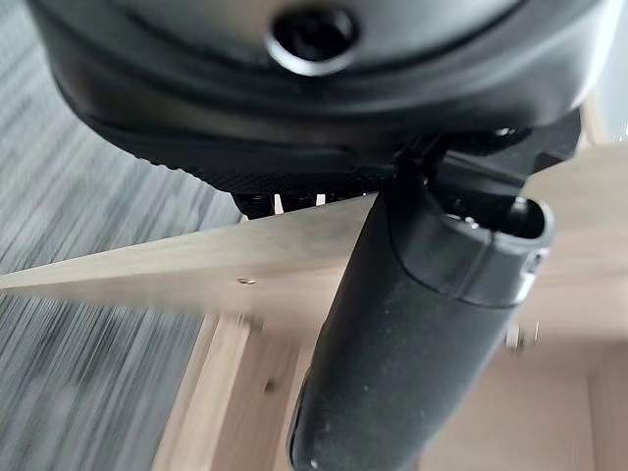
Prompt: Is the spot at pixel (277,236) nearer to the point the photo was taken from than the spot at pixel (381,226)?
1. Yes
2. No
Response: 2

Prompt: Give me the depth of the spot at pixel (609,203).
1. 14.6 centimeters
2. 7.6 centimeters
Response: 2

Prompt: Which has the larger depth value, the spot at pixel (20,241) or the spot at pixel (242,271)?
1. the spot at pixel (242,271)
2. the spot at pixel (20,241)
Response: 2

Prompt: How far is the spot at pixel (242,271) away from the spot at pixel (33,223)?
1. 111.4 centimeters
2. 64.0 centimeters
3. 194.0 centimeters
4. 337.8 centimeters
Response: 2

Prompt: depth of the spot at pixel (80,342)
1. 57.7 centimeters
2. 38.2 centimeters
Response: 1

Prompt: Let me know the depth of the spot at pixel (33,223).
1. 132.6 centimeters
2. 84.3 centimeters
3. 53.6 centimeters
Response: 3

